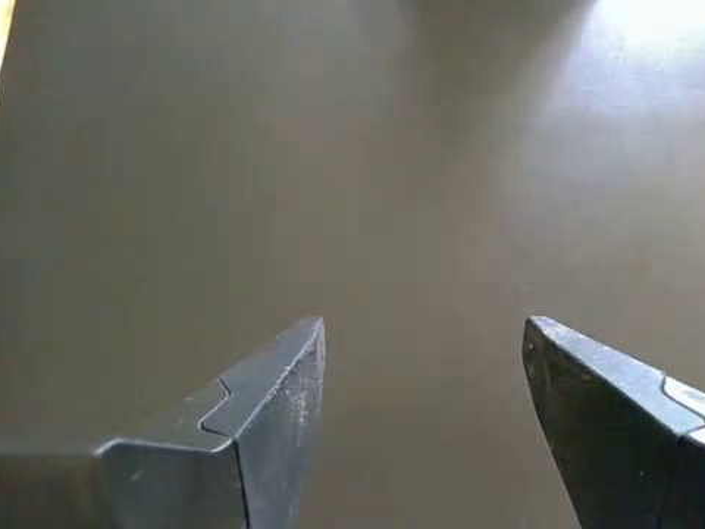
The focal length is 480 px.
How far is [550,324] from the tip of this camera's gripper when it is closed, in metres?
0.025

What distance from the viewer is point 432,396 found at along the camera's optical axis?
0.749ft

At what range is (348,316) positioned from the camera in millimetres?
241

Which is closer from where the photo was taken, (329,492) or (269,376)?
(269,376)

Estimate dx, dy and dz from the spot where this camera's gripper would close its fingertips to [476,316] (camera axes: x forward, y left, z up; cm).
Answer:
(13.3, -4.4, -0.8)

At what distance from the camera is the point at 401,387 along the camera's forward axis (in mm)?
230

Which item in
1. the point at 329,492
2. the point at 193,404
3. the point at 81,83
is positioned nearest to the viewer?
the point at 193,404

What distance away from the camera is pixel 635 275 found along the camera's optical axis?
0.246m

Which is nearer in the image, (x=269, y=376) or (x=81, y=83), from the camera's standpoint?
(x=269, y=376)

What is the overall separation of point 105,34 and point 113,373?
0.204 metres

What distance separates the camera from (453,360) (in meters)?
0.233

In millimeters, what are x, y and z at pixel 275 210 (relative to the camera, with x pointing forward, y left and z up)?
(260, 40, 29)

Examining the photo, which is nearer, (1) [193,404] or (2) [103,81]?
(1) [193,404]

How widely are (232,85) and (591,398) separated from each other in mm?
269

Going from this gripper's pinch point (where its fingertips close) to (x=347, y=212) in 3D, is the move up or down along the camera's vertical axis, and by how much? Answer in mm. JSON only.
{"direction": "up", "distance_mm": 47}

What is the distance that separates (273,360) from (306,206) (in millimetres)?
184

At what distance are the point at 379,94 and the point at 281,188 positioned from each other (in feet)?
0.273

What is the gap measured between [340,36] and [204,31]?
82mm

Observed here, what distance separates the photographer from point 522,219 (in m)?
0.257

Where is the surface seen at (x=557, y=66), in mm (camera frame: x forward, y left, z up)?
(291, -130, 125)

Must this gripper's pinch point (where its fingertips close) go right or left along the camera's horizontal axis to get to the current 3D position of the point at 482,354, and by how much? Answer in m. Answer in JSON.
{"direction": "right", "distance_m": 0.045}

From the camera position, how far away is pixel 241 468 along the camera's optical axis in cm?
6.2

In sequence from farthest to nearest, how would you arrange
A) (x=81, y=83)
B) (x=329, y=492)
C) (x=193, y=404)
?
(x=81, y=83) > (x=329, y=492) > (x=193, y=404)

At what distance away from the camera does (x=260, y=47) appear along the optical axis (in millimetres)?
296

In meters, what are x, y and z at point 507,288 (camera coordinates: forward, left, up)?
(0.245, -0.081, -0.013)

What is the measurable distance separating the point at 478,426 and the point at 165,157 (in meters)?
0.217

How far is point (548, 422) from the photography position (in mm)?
91
